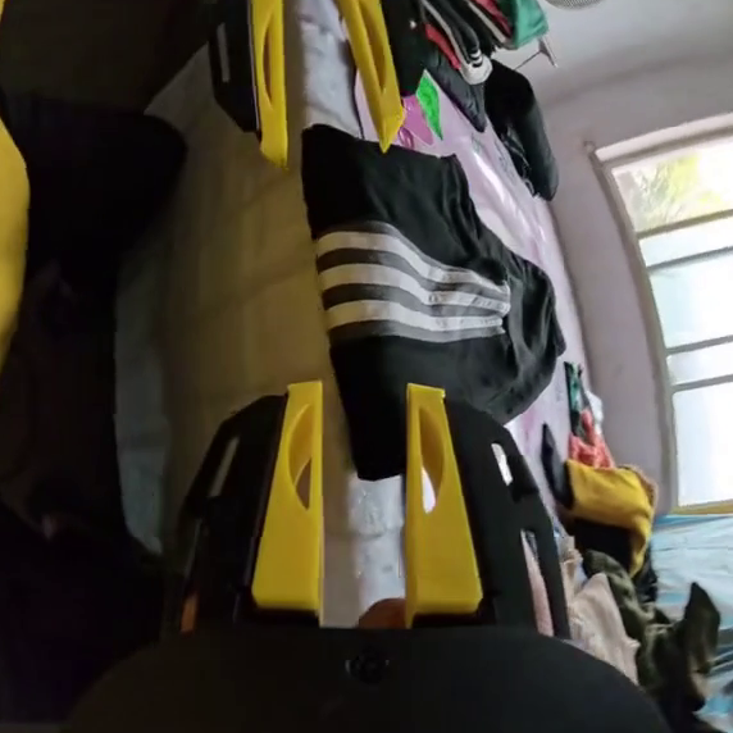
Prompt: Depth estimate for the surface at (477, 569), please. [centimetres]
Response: 6.3 cm.

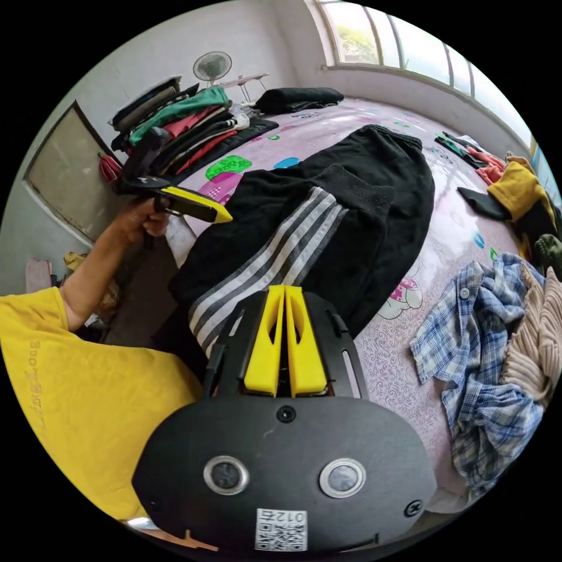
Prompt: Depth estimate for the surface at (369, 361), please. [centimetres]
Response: 17.9 cm.

